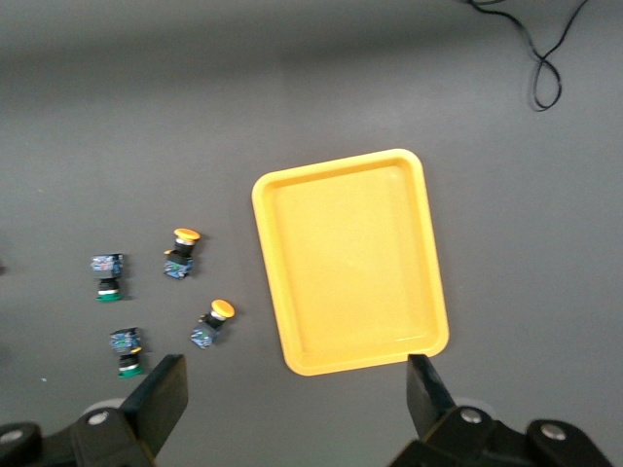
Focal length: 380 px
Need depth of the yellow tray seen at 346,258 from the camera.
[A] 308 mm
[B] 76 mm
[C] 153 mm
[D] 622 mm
[D] 622 mm

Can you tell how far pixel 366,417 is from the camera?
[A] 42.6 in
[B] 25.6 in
[B] 25.6 in

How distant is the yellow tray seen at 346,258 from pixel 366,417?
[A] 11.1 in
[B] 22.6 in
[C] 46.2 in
[A] 11.1 in

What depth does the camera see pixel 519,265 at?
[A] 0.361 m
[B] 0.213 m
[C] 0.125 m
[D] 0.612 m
[D] 0.612 m

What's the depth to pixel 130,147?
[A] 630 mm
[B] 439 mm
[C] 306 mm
[A] 630 mm

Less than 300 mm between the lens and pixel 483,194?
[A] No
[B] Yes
[A] No

